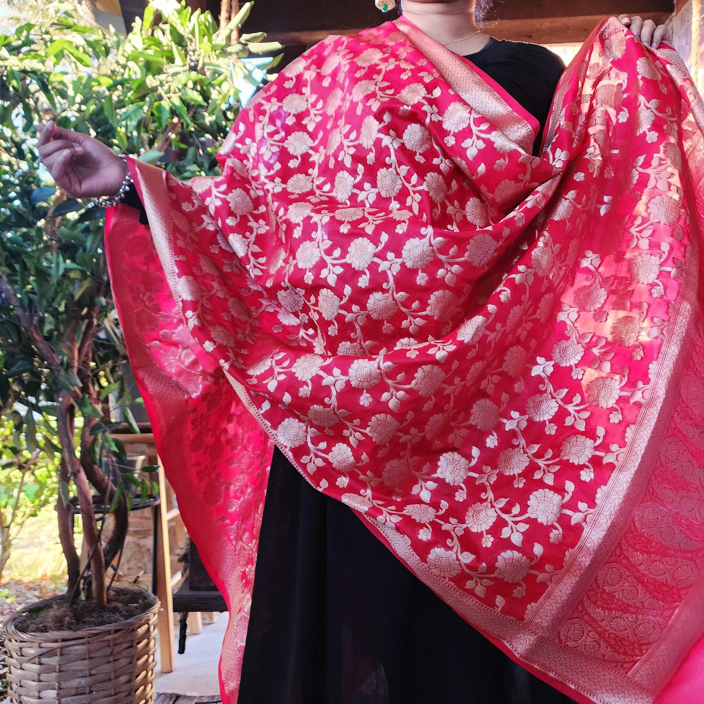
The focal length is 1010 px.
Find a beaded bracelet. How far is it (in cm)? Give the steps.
Pixel: (118, 195)
Opposite edges: (103, 207), (129, 173)
Apparent size = sqrt((129 - 103)^2 + (207 - 173)^2) = 43 px
True size: about 7.0 cm
Distance from the camera = focal length * true size / apparent size = 1010 * 7.0 / 43 = 164.4 cm
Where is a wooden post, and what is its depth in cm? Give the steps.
Pixel: (161, 550)
Opposite edges: (143, 432), (171, 671)
Apparent size = sqrt((171 - 143)^2 + (671 - 432)^2) = 241 px
True size: about 59.9 cm
Distance from the camera = focal length * true size / apparent size = 1010 * 59.9 / 241 = 251.0 cm
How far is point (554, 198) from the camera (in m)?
1.576
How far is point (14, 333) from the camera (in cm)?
177.5
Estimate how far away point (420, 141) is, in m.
1.528
